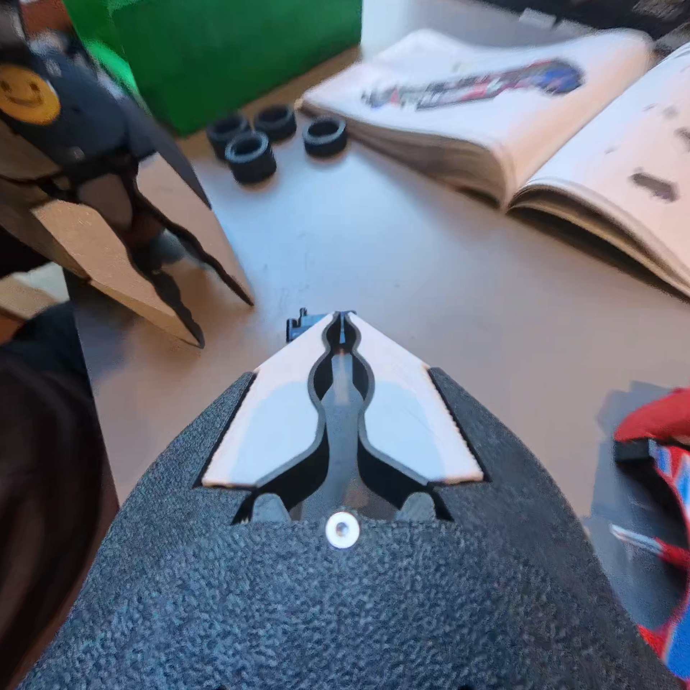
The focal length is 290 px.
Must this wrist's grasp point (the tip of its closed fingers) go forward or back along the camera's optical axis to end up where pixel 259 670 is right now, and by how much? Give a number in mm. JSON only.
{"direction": "back", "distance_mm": 115}

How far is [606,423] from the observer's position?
5.86 inches

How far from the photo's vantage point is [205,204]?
18.4 centimetres

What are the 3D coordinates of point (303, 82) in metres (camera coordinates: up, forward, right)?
(0.318, 0.350, -0.050)

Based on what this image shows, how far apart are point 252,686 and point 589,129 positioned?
1.048ft

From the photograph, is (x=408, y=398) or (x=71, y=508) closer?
(x=408, y=398)

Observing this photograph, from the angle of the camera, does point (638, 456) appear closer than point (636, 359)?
Yes

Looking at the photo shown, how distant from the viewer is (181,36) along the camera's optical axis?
26.4 centimetres

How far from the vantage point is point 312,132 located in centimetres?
28.5

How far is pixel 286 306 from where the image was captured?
20.8cm

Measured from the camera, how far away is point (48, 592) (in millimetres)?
190

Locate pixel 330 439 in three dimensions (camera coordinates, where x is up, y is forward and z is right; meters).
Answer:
(-0.053, 0.163, -0.008)

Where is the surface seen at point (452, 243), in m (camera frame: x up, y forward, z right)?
(0.075, 0.214, 0.080)

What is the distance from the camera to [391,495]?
7.2cm

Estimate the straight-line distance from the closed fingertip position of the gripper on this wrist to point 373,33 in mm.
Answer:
466

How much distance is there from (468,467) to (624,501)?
12.8 cm

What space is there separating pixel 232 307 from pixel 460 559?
20.4 cm

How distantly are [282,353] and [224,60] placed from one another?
366mm

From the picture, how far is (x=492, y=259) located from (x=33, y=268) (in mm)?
387

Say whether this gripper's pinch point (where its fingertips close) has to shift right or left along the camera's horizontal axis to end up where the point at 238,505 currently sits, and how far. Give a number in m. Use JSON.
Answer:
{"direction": "left", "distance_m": 0.021}

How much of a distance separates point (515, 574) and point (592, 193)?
218mm

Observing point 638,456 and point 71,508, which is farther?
point 71,508

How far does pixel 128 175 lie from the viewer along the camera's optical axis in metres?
0.173

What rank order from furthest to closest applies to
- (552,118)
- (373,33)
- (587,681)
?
(373,33) > (552,118) > (587,681)

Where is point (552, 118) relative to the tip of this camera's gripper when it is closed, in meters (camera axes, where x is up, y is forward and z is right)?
(0.150, 0.057, 0.151)

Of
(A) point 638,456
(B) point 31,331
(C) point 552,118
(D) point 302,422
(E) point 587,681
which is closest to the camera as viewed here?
(E) point 587,681

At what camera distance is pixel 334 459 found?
15.7cm
